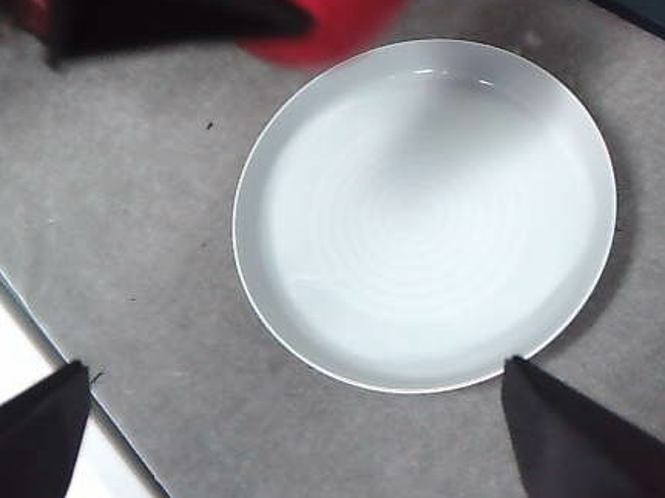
Could you tell me how far to the left or right the white plate at <426, 207> is from the fingers in inches? Format: JSON Use signs: + is right. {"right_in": 2.6}
How much approach distance remains between the fingertips and the white plate at <426, 207> in inches? Format: JSON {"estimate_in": 8.8}
